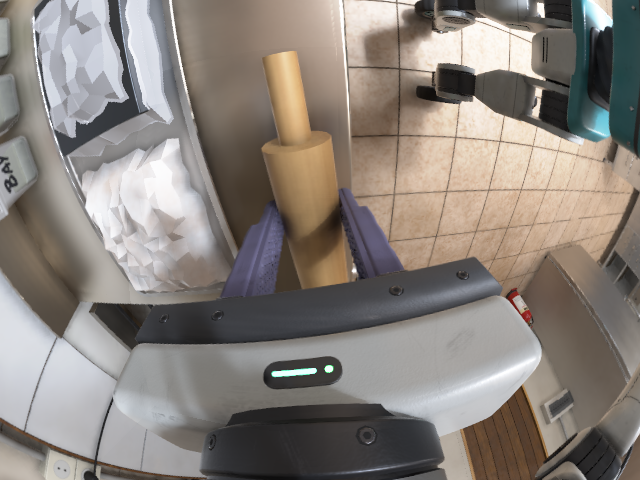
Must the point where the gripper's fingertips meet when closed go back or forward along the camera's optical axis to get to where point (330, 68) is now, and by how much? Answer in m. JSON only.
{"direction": "back", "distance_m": 0.027}

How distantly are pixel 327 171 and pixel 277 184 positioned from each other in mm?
34

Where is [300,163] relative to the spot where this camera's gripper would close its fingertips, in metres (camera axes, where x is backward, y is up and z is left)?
(0.063, 0.018, 0.003)

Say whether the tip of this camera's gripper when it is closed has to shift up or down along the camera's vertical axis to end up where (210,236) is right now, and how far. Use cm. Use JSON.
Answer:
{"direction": "down", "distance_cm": 2.4}

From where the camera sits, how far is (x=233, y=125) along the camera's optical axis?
0.204 m

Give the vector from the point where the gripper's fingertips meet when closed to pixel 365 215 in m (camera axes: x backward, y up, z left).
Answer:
(0.061, -0.013, -0.036)

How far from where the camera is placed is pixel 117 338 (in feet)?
1.406

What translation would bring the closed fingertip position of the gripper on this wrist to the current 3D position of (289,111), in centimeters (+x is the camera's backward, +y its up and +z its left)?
(7.3, 5.0, 1.0)

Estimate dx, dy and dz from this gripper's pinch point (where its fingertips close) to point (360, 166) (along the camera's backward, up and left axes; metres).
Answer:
(-0.958, 0.335, -0.208)

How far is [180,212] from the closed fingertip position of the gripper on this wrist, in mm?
134

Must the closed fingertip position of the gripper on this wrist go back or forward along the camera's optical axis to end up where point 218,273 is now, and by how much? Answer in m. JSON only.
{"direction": "forward", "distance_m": 0.082}

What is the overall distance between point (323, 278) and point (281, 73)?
0.524ft

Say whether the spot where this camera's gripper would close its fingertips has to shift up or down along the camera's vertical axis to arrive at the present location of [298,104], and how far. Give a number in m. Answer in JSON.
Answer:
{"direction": "up", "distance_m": 0.054}

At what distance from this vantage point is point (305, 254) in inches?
7.54

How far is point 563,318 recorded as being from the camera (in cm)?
144.3

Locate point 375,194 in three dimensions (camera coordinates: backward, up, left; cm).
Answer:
(-126.7, 24.2, -29.5)

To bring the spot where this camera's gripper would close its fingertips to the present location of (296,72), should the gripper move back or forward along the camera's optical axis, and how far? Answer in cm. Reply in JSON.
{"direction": "back", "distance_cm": 8.5}

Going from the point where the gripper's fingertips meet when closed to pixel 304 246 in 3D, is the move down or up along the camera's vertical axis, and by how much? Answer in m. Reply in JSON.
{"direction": "down", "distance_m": 0.033}

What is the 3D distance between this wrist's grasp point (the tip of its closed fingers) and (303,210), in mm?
43
